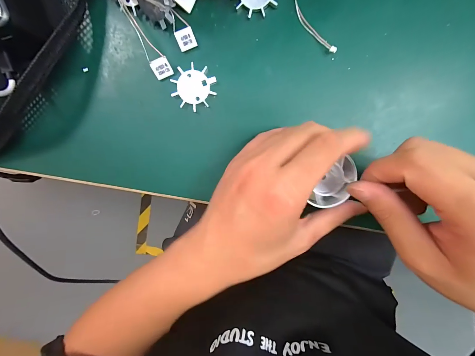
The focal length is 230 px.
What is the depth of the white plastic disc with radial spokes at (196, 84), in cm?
20.8
